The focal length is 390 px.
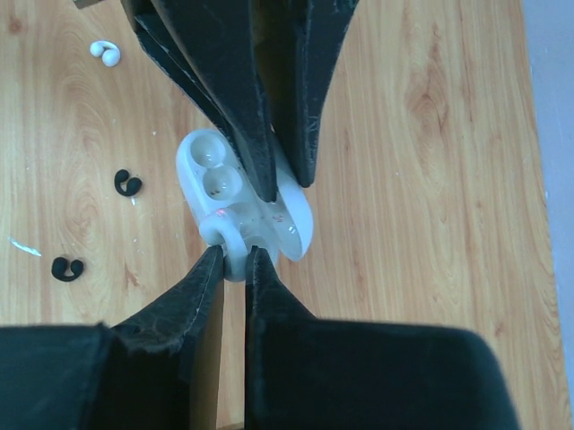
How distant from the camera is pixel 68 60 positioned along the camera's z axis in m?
0.35

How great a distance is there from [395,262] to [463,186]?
126 mm

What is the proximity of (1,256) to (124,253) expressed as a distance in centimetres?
10.8

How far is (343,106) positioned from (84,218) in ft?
0.97

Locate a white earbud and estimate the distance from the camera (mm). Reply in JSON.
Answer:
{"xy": [227, 235], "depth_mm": 140}

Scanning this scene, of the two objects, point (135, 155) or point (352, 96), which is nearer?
point (135, 155)

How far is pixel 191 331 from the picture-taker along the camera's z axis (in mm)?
70

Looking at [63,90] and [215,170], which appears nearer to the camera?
[215,170]

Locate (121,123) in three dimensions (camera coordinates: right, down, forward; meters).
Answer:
(-0.162, -0.090, 0.361)

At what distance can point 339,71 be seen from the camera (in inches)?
17.15

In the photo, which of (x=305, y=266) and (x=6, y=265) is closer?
(x=6, y=265)

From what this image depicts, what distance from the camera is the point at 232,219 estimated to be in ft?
0.49

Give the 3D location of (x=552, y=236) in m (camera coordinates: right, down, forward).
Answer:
(0.325, 0.027, 0.508)

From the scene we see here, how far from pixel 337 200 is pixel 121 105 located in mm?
244

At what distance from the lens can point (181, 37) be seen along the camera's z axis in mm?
77

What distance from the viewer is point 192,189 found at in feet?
0.52

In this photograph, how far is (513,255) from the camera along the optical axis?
49.3 cm

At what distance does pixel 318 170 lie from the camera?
42.2 cm

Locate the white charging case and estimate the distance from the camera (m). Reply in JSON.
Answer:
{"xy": [205, 161], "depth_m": 0.162}
